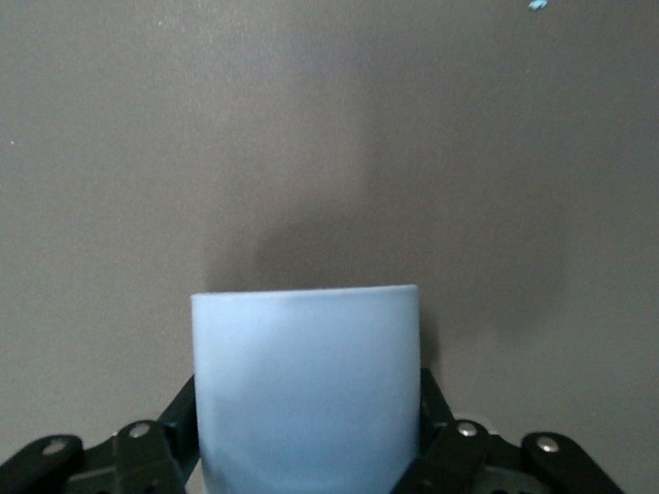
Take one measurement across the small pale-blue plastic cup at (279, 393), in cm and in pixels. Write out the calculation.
True size ≈ 6.5 cm
Endpoints: (197, 397), (418, 388)
Apparent size = sqrt((418 - 197)^2 + (397 - 388)^2) = 221 px
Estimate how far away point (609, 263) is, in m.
0.174
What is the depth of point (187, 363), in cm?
17.7
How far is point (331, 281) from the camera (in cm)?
17.6
